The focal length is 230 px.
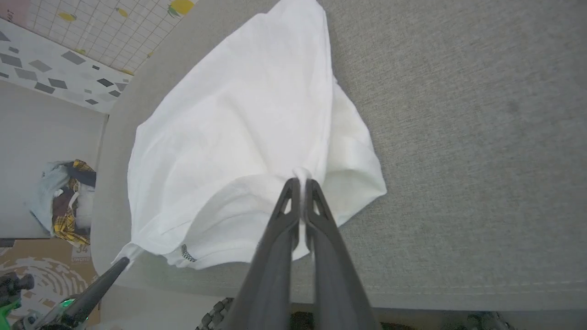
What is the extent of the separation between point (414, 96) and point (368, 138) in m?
0.042

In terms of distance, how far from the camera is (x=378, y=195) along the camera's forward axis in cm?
15.8

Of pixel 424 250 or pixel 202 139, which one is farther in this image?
pixel 202 139

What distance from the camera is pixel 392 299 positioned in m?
0.144

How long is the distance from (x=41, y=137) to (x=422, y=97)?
91.45 inches

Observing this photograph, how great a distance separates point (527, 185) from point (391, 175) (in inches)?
2.72

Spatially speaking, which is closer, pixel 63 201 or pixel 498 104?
pixel 498 104

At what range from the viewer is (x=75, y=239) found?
1258 mm

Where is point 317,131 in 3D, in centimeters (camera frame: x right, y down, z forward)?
(1.6, -2.2, 15.4)

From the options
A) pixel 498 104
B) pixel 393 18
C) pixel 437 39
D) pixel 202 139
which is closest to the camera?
pixel 498 104

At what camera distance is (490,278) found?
0.117 metres

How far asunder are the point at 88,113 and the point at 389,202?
7.917ft

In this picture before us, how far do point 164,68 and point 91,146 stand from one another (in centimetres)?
195.7

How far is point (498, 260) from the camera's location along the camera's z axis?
0.116 m

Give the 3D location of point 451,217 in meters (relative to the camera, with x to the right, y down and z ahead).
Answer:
(0.094, 0.032, 0.132)

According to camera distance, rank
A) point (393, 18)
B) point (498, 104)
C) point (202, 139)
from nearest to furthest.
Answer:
point (498, 104), point (393, 18), point (202, 139)

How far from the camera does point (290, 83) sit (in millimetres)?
194

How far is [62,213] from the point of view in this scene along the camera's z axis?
3.949ft

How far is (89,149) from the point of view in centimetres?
174.7

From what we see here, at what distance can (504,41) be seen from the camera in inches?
5.06

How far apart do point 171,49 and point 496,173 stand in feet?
1.575

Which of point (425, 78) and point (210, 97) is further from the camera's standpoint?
point (210, 97)

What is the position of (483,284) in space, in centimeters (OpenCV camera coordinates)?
(10.3, 6.5, 11.8)
